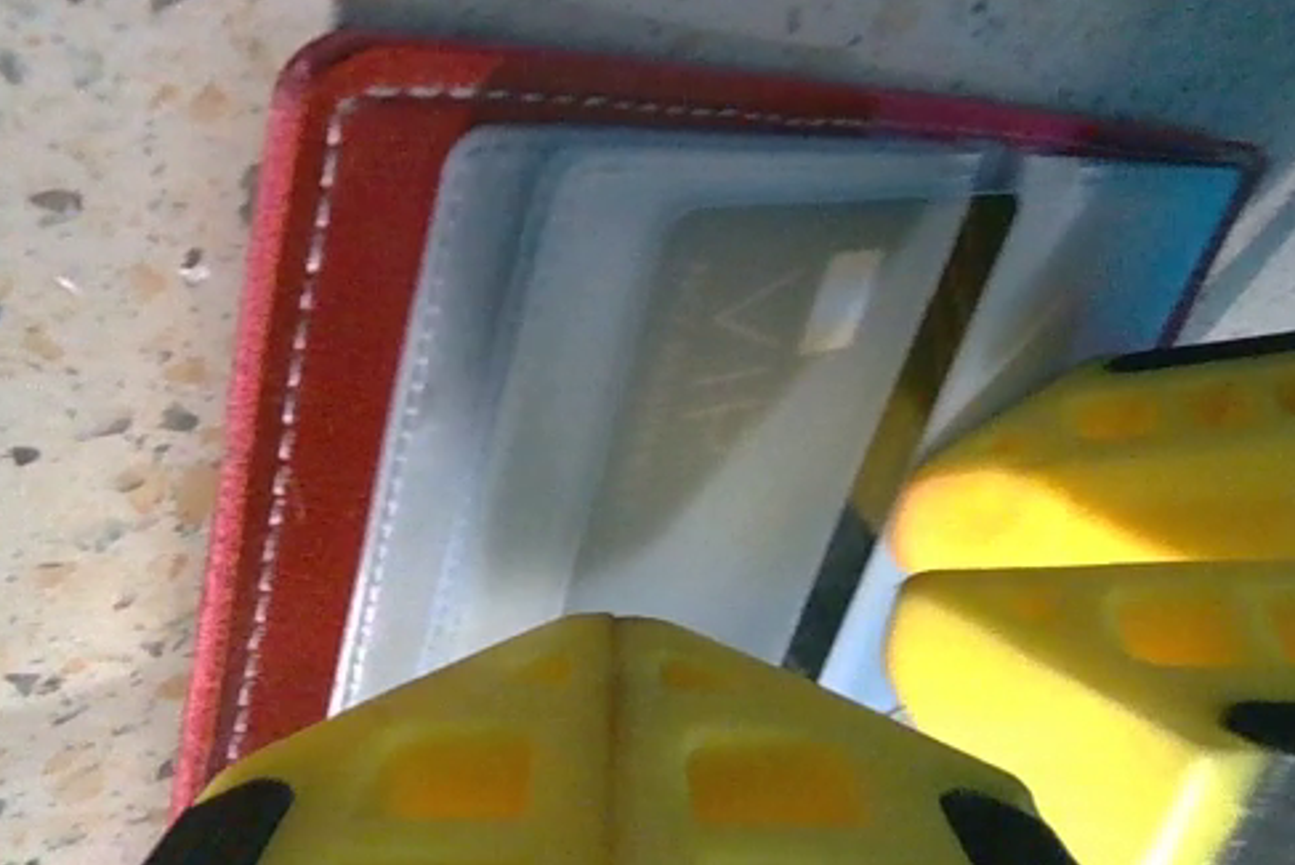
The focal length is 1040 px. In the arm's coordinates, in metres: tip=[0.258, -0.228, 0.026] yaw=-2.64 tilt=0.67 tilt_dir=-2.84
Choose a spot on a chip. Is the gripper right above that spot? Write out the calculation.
Chip: pixel (846, 302)
Going straight down, the gripper lands at: (547, 601)
Gap right in the picture ≈ 0.040 m
Gap up in the picture ≈ 0.018 m
Picture right, in the arm's axes = (cos(yaw), sin(yaw)) = (cos(-2.64), sin(-2.64)) = (-0.877, -0.481)
Picture up, in the arm's axes = (-sin(yaw), cos(yaw)) = (0.481, -0.877)
Move = gap right × picture right + gap up × picture up = 0.040 × (-0.877, -0.481) + 0.018 × (0.481, -0.877) = (-0.026, -0.035) m
New position = tip + move = (0.258, -0.228) + (-0.026, -0.035) = (0.232, -0.263) m
Length of the move = √((-0.026)² + (-0.035)²) = 0.044 m
Lined up (within 0.02 m)? 0.044 ≥ 0.02, so no
